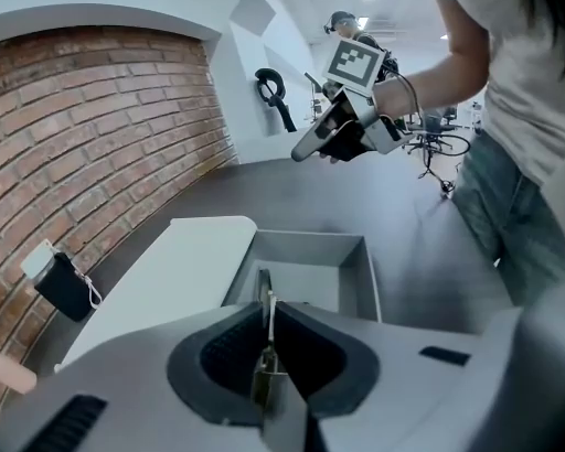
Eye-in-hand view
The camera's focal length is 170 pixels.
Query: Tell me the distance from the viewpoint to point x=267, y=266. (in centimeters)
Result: 21.4 cm
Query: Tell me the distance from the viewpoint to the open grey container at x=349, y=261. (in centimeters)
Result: 19.1 cm
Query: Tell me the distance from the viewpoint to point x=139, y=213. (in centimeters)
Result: 42.2 cm
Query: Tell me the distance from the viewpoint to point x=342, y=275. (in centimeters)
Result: 19.0 cm
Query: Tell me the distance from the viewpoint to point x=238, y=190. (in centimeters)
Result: 47.0 cm
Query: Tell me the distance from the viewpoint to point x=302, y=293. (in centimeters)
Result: 18.2 cm
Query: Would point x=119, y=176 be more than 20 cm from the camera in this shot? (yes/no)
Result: yes
